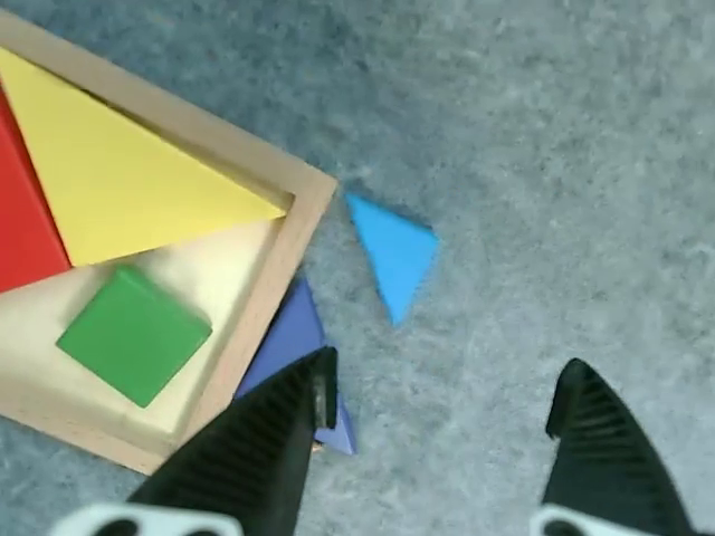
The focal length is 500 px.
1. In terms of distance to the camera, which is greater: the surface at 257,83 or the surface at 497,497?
the surface at 497,497
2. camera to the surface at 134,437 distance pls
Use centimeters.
approx. 17.3 centimeters
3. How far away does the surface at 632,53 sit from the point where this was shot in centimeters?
approx. 16.2 centimeters
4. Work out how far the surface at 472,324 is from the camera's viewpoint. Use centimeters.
approx. 17.6 centimeters
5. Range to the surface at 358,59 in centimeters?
approx. 15.9 centimeters
